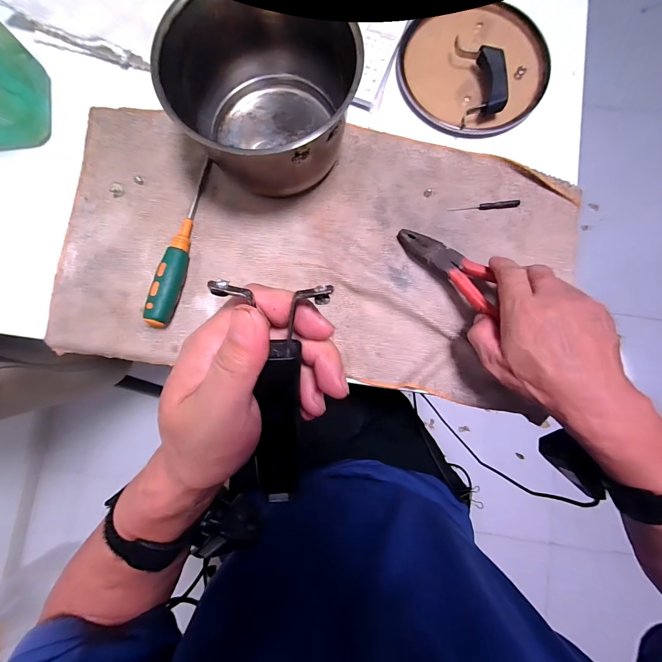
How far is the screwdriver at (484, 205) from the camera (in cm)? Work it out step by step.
Edges: (448, 210), (520, 203)
Actual span across the view ≈ 8.5 cm
Span in pixels = √((520 - 448)² + (210 - 203)²) = 72 px
Focal length ≈ 320 px
Depth = focal length × actual span / span in pixels = 320 × 8.5 / 72 = 37.8 cm
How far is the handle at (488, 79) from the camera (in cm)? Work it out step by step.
Edges: (456, 37), (463, 128)
Actual span across the view ≈ 10.7 cm
Span in pixels = √((463 - 456)² + (128 - 37)²) = 91 px
Depth = focal length × actual span / span in pixels = 320 × 10.7 / 91 = 37.6 cm
